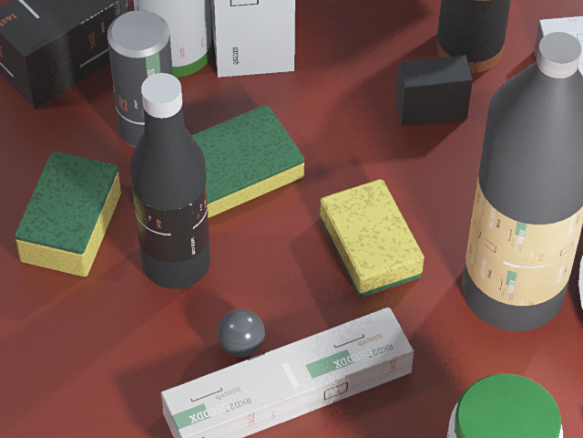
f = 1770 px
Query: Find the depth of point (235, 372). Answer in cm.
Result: 142cm from the camera.
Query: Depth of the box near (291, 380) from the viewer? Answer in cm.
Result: About 141cm from the camera.
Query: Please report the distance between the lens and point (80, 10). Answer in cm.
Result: Close to 159cm.
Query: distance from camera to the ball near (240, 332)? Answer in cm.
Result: Close to 144cm.
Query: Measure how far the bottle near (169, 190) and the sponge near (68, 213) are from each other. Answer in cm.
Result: Around 14cm, point to point.
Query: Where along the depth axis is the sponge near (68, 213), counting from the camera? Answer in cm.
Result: The depth is 150cm.
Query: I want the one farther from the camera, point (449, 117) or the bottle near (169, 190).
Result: It's point (449, 117).
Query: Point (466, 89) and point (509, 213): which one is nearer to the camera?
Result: Going with point (509, 213).
